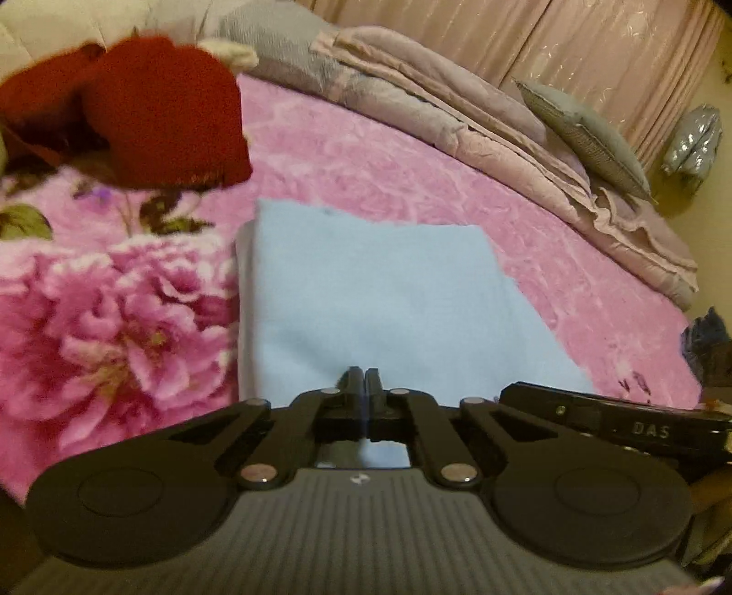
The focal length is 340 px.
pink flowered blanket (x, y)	(412, 160)
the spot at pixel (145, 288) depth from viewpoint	0.180 m
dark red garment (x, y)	(151, 115)
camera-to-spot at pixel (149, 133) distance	0.225 m
